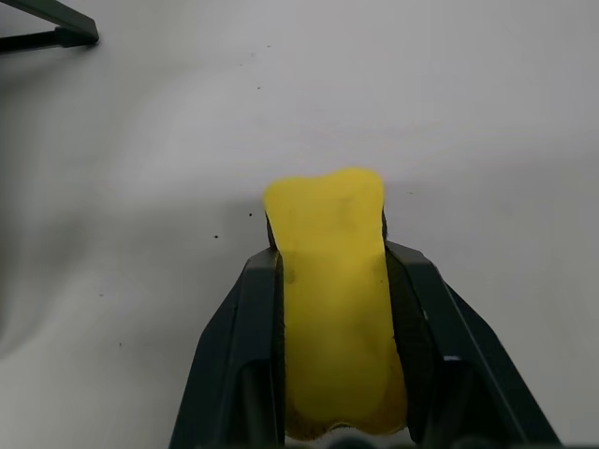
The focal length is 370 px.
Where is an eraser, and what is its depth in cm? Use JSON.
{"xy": [331, 308], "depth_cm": 8.5}
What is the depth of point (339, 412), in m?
0.075
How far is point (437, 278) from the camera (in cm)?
7.4
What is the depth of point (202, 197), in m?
0.136
